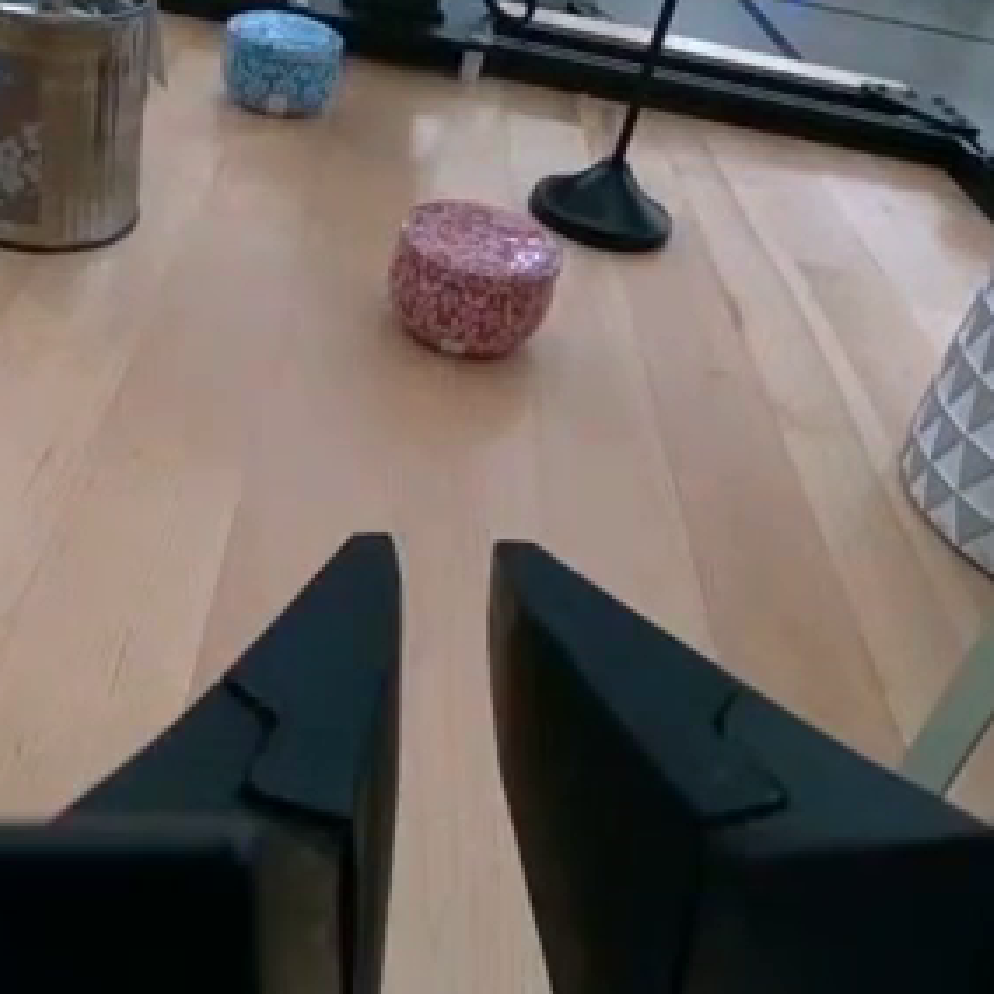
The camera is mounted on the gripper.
Quick one: is the pink patterned candle under 30 millimetres wide? Nope
